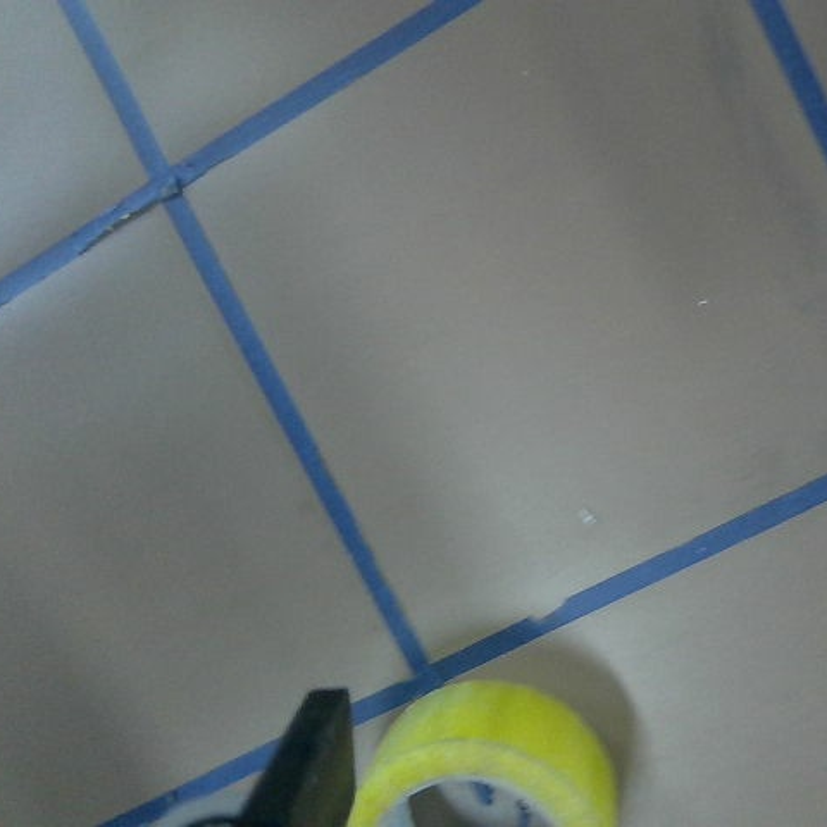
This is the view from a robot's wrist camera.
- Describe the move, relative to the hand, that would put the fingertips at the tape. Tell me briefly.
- 0.022 m to the left, 0.082 m down and 0.127 m forward from the fingertips.
